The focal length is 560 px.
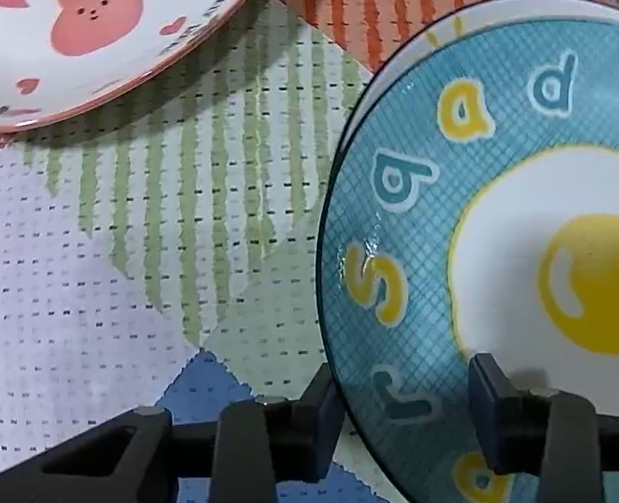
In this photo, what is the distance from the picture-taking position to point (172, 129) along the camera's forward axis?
0.210 metres

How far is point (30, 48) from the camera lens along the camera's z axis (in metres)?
0.210

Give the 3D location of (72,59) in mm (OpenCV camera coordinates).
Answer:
(-101, -78, 208)

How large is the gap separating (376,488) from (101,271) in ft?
0.415

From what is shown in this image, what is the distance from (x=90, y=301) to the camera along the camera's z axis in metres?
0.196

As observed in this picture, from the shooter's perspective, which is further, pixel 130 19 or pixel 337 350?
pixel 130 19

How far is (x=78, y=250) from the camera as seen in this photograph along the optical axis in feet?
0.656

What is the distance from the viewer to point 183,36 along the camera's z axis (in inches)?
7.49

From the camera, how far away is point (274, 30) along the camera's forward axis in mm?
220

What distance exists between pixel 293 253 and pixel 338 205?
0.148 feet

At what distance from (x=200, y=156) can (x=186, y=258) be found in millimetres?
40

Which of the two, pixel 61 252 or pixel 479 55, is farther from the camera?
pixel 61 252

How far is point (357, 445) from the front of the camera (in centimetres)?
18.7

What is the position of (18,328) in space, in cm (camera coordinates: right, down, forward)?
(-11.4, 2.9, 19.4)

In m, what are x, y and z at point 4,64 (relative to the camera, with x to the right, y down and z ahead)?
(-0.136, -0.079, 0.207)

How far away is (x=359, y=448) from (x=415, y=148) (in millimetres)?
104

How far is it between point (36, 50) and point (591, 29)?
0.225 metres

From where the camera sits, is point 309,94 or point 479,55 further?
point 309,94

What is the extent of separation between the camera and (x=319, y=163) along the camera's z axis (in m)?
0.208

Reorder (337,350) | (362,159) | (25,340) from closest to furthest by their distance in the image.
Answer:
(337,350)
(362,159)
(25,340)

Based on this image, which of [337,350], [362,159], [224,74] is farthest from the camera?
[224,74]

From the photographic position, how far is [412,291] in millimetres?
169

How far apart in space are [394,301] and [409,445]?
0.045 m
